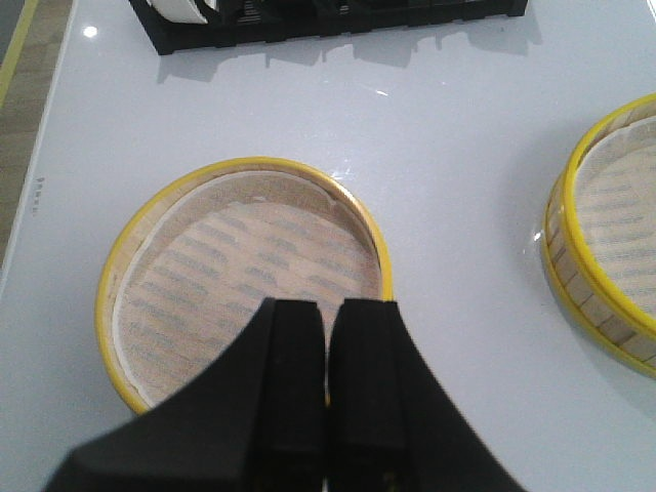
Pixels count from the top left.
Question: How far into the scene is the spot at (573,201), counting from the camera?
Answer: From where the picture was taken, the spot at (573,201) is about 36.2 cm away.

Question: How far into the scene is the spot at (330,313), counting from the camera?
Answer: From where the picture was taken, the spot at (330,313) is about 38.7 cm away.

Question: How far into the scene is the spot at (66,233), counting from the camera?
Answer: From where the picture was taken, the spot at (66,233) is about 48.2 cm away.

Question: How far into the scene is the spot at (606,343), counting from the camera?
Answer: From where the picture was taken, the spot at (606,343) is about 36.5 cm away.

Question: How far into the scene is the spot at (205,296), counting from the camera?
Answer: From where the picture was taken, the spot at (205,296) is about 41.1 cm away.

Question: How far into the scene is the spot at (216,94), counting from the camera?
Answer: From where the picture was taken, the spot at (216,94) is about 53.8 cm away.

